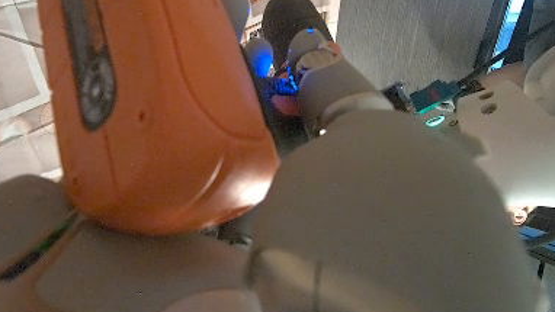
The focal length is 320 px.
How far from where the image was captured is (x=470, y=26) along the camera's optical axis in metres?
1.758

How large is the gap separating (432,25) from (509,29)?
309mm

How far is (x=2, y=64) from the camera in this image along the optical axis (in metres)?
0.471

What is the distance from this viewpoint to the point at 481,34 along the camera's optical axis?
1749 millimetres

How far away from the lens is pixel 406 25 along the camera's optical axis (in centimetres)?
191.1

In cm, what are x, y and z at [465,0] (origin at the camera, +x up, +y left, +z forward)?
(68.1, -86.2, 172.2)

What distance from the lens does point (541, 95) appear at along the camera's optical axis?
9.16 inches

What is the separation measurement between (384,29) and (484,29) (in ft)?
1.499

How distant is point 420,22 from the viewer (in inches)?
73.39

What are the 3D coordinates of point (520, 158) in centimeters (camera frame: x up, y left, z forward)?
(-0.1, -13.7, 21.7)

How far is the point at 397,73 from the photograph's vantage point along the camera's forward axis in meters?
2.044

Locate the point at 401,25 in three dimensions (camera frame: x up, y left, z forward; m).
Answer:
(0.661, -0.652, 1.922)

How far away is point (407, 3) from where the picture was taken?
1.862 m

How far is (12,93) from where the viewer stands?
1.606 feet
